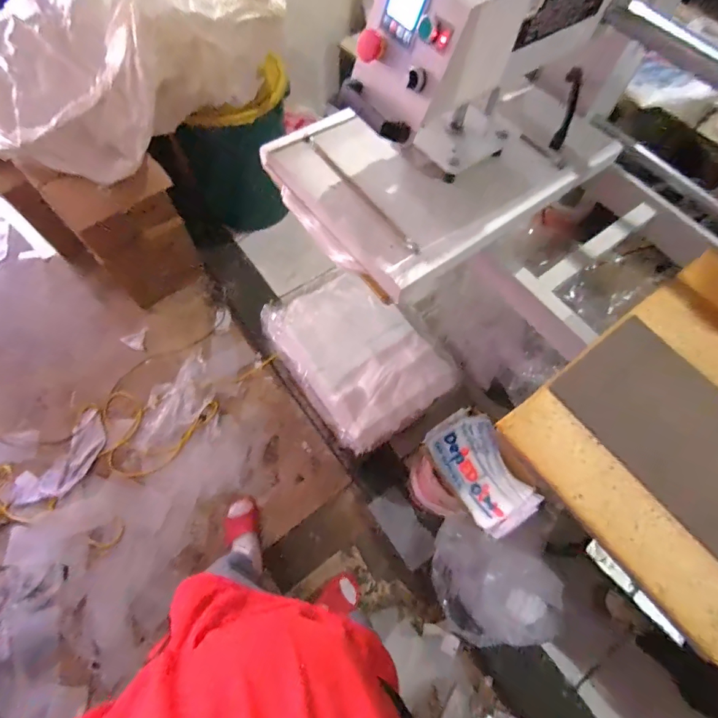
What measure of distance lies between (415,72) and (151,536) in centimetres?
151.9

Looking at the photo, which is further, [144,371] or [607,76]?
[144,371]

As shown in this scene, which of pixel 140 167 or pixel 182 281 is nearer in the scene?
pixel 140 167

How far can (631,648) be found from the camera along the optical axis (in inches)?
46.88

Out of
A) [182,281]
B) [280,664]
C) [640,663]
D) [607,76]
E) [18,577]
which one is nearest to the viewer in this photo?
[280,664]

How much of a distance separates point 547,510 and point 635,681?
0.535m

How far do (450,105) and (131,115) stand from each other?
981 millimetres

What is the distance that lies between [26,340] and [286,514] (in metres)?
1.340

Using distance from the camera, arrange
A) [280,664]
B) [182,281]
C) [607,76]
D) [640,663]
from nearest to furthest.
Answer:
[280,664] → [607,76] → [640,663] → [182,281]

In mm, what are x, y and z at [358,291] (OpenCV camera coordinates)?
(-3, -191, 1137)

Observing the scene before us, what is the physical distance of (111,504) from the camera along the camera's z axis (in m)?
1.417

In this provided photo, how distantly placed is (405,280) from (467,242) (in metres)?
0.143

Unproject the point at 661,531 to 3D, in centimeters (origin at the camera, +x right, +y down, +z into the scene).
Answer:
(42.9, 24.5, 57.1)

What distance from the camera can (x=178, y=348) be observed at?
1.700 meters

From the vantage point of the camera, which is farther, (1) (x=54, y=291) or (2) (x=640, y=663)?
(1) (x=54, y=291)

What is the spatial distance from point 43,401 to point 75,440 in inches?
10.25

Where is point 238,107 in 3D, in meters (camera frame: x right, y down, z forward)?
(-0.402, -0.840, 1.344)

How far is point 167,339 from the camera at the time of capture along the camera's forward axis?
1.738 metres

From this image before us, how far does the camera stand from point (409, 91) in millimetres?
571

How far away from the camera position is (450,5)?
19.91 inches

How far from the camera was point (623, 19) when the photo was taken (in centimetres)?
76.6

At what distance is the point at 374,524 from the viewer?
4.554 ft

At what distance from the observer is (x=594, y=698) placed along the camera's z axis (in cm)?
119.6
